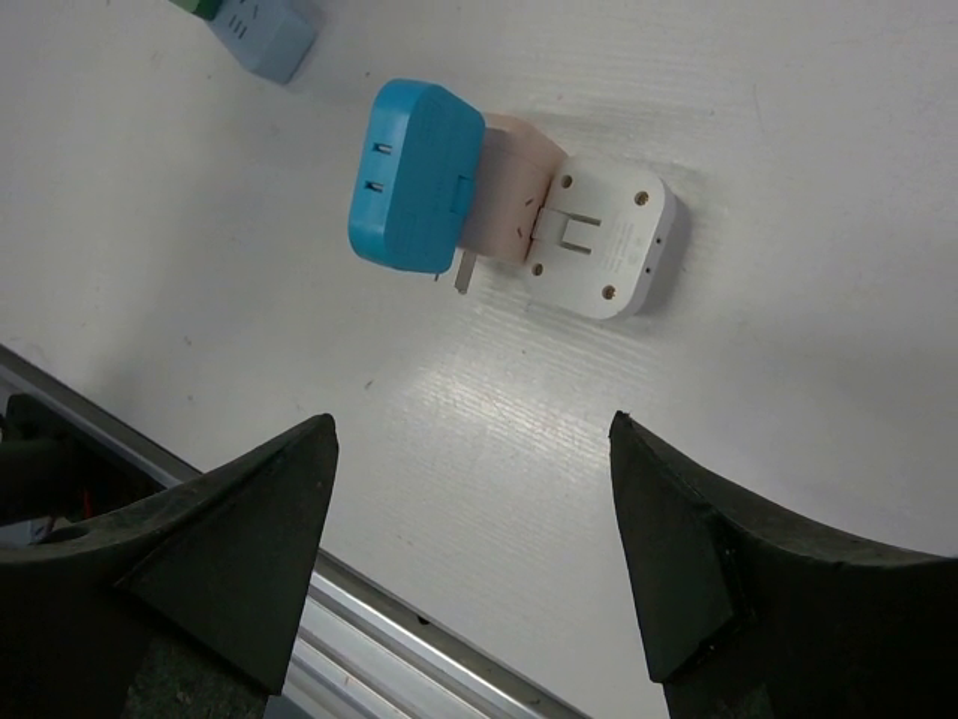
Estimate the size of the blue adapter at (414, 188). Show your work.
Actual size ≈ 6.3 cm
Edges: (397, 269), (436, 86)
Size in the image = sqrt((436 - 397)^2 + (269 - 86)^2) = 187 px
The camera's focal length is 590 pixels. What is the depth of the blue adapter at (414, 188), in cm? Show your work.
Depth = focal length * actual size / size in the image = 590 * 6.3 / 187 = 19.9 cm
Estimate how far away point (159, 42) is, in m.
0.428
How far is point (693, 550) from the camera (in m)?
0.085
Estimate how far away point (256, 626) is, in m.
0.100
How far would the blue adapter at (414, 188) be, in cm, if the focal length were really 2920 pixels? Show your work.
Depth = focal length * actual size / size in the image = 2920 * 6.3 / 187 = 98.4 cm
